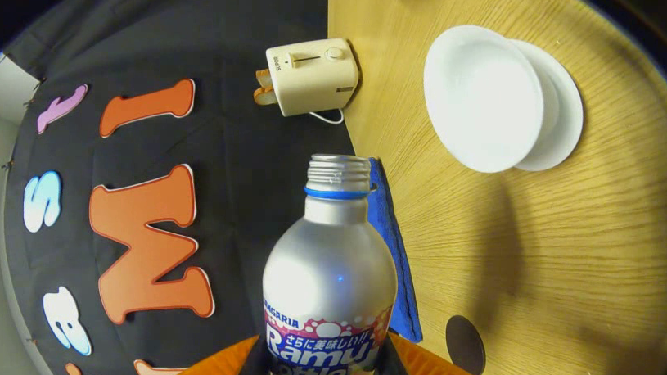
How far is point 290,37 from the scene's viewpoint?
569 mm

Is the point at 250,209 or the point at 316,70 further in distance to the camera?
the point at 250,209

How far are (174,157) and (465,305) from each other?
0.649 metres

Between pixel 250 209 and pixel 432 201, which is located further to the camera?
pixel 250 209

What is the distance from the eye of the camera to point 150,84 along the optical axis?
51.8cm

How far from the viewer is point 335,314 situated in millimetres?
80

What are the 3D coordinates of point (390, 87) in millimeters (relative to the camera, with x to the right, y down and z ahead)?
(81, -164, 342)

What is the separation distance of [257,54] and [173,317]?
28.33 inches

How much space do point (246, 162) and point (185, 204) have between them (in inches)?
6.91

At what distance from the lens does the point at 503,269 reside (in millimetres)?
169

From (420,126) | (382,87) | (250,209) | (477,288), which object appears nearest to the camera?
(477,288)

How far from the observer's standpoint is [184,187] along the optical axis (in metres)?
0.521

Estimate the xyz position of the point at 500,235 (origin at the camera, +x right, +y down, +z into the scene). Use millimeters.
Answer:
(134, 36, 175)

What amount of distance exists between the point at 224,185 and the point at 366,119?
1.114 feet

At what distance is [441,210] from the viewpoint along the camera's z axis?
272 millimetres

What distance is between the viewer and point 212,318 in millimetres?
425

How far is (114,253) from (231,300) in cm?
31.8

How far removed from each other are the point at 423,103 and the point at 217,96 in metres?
0.505

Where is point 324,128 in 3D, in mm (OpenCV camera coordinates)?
(-21, -166, 636)

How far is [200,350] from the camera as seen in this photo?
386 mm

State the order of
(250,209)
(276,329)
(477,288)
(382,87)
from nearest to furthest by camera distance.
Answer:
(276,329)
(477,288)
(382,87)
(250,209)

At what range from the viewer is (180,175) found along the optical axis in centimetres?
53.0

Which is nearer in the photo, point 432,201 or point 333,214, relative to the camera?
point 333,214
